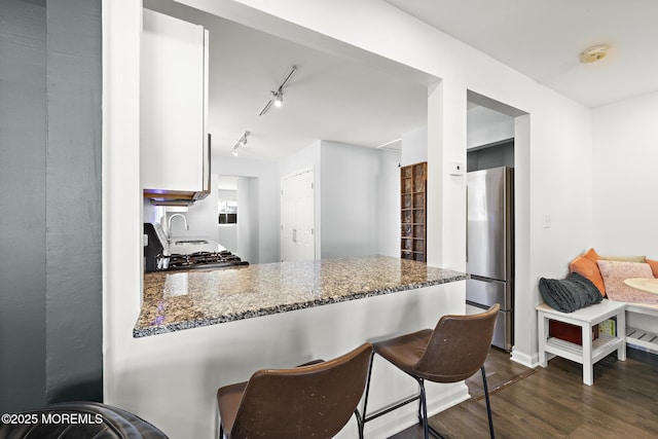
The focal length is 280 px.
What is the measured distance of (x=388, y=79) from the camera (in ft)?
8.27

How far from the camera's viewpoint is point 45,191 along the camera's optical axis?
99 centimetres

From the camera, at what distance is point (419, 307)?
180 cm

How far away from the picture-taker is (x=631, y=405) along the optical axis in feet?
6.41

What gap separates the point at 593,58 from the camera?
216 cm

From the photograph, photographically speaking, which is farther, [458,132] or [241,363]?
[458,132]

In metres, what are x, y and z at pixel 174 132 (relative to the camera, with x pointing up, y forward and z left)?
(0.36, 1.17, 0.65)

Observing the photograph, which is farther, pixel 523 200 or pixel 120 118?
pixel 523 200

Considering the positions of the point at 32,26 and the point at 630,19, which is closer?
the point at 32,26

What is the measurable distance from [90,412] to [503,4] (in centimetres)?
260

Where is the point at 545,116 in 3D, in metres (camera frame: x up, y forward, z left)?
(0.98, 2.67, -2.07)

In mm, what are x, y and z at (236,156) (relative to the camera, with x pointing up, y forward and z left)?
(1321, 5898, 1938)

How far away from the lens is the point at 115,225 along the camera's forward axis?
1.00 metres

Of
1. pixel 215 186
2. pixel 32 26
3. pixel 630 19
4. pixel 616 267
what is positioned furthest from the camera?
pixel 215 186

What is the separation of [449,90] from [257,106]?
2074mm

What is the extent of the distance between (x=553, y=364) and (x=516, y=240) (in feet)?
3.85

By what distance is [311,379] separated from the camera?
0.76 metres

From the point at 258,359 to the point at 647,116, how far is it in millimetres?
4206

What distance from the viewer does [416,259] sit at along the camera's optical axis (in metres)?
3.57

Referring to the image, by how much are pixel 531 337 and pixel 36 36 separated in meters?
3.70

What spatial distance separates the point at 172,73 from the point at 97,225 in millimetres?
676

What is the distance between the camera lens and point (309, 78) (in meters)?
2.53

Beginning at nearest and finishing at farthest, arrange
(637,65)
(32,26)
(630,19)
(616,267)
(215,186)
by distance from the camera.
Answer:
(32,26)
(630,19)
(637,65)
(616,267)
(215,186)
